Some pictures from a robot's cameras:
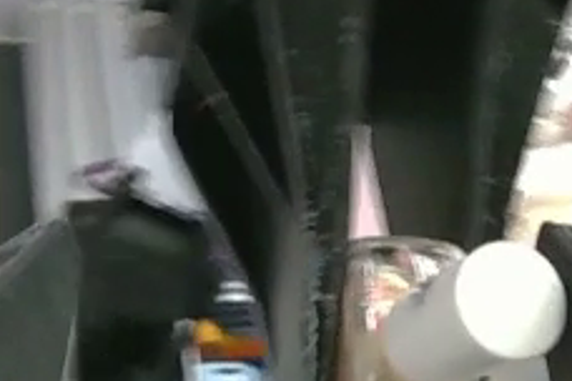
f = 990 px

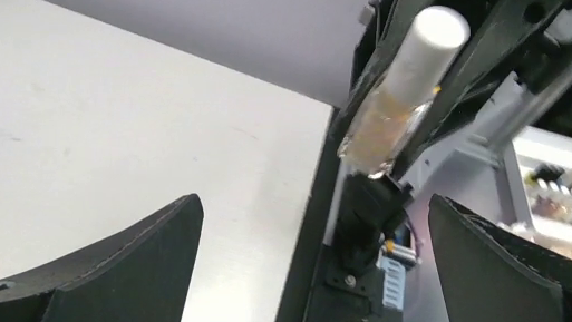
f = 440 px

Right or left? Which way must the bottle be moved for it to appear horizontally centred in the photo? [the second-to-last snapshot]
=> left
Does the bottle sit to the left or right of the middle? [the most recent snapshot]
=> right
